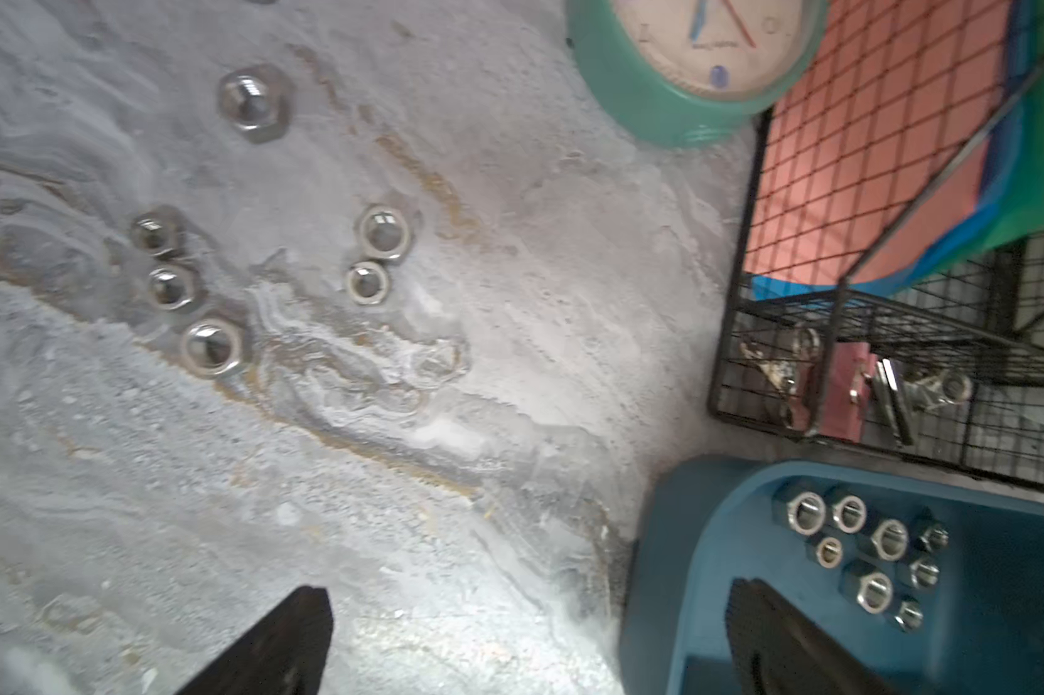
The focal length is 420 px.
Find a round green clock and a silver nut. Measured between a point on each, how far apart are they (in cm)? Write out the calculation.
Round green clock: at (692, 47), depth ≈ 19.6 cm
Silver nut: at (257, 89), depth ≈ 18.4 cm
Difference across the image ≈ 19.6 cm
Depth difference = 19.6 - 18.4 = 1.2 cm
Distance = √(difference across the image² + depth difference²) = √(19.6² + 1.2²) = 19.6 cm
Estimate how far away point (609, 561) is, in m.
0.227
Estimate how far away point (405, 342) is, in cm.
20.5
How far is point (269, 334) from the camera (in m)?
0.193
